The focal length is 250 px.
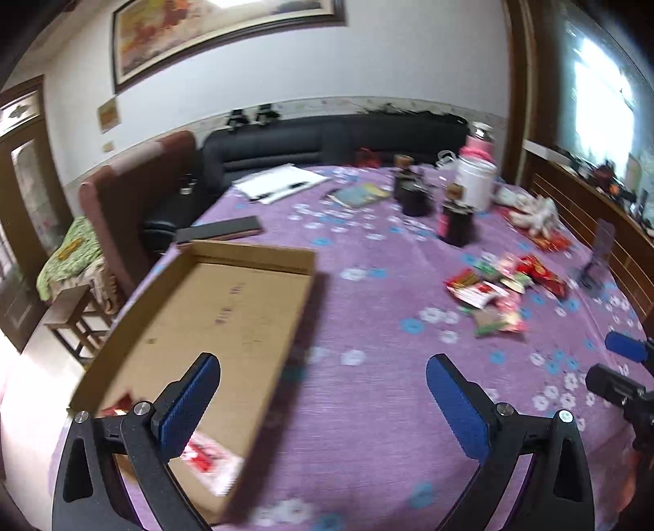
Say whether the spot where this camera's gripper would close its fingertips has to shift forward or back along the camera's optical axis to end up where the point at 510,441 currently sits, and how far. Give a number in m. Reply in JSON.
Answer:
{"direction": "back", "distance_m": 0.084}

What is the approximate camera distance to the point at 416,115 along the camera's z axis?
1252mm

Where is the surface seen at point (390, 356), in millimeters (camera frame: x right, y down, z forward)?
(65, 73, 229)

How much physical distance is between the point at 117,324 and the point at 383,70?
1.811m

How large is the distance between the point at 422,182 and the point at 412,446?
0.432 m

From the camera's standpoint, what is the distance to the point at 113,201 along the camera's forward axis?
86.4 cm

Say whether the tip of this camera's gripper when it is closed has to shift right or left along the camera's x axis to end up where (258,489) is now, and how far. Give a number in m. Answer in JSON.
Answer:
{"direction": "left", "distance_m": 0.049}

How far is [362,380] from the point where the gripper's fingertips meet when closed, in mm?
105

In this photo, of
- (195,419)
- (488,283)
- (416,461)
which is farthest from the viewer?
(488,283)

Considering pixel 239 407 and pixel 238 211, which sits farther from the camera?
pixel 238 211

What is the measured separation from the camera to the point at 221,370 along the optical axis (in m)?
0.220

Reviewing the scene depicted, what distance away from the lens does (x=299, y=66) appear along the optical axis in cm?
117.6

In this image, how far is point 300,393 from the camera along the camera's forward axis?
0.677 feet

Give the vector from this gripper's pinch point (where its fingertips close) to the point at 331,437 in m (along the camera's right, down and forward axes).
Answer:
(0.007, 0.091, 0.043)

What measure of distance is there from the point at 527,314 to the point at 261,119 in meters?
1.609

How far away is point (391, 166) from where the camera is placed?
129.1 cm

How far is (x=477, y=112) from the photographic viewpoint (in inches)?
48.27

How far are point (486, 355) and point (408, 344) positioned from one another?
89 millimetres

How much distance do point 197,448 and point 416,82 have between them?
1.919 meters

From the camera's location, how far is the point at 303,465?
0.156 metres

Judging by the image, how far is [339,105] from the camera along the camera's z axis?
4.416 feet

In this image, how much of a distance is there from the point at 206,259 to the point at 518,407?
17.34 inches

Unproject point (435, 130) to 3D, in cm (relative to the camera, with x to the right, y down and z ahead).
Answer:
(68.4, -91.7, 121.7)

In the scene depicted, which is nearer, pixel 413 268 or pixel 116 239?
pixel 413 268

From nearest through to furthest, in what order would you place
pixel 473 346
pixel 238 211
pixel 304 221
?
pixel 473 346 → pixel 304 221 → pixel 238 211

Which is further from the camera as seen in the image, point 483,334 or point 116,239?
point 116,239

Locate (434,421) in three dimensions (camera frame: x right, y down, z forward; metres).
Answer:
(0.094, 0.119, 0.174)
